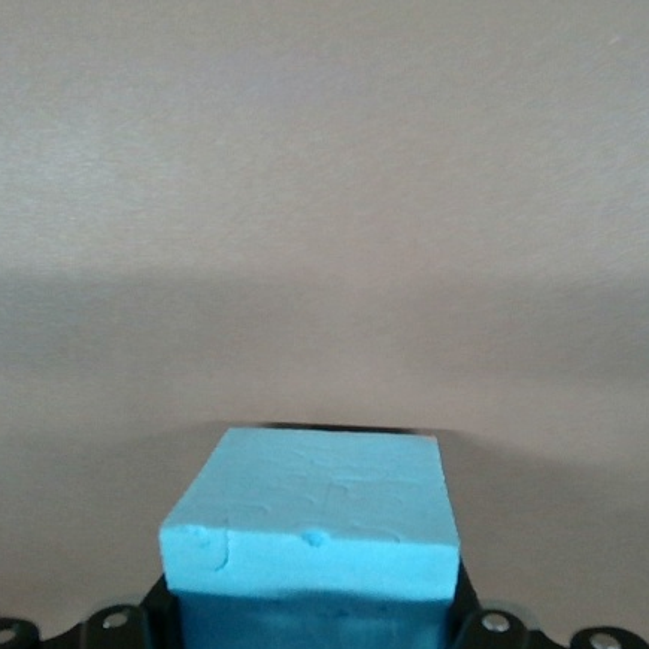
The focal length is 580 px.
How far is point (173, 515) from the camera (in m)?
0.118
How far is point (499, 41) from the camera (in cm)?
15.8
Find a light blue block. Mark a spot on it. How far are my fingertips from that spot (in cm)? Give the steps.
Where the fingertips would meet: pixel (321, 583), depth ≈ 16.4 cm
Light blue block: pixel (312, 543), depth ≈ 11.3 cm
Ahead = object depth − fingertip depth = 11.3 − 16.4 = -5.1 cm
Right of the fingertips ≈ 0.1 cm
Down from the fingertips ≈ -2.7 cm
Distance = √(ahead² + right² + down²) = √((-5.1)² + 0.1² + (-2.7)²) = 5.8 cm
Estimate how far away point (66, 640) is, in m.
0.115
